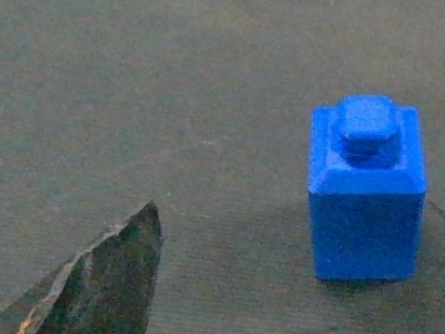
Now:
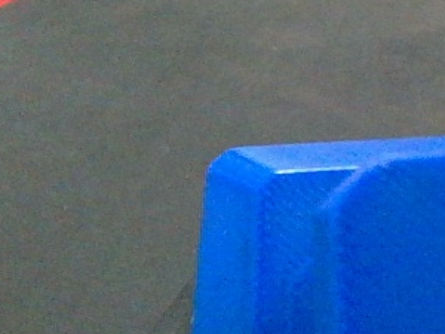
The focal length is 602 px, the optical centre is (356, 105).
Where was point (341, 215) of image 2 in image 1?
moved
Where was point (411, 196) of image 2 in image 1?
moved
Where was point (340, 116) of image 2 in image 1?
[235, 33]
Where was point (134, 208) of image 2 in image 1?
out of view
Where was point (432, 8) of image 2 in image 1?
out of view
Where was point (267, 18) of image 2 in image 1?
out of view
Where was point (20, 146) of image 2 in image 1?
out of view
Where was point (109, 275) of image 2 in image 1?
out of view
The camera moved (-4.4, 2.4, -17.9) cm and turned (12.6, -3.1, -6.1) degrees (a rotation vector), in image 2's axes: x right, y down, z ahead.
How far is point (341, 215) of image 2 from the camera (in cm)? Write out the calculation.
Match in image 1: it moved, so can't triangulate
Estimated depth ~ 6.5 cm
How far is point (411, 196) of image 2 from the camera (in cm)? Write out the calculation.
Match in image 1: it moved, so can't triangulate
Estimated depth ~ 6.8 cm
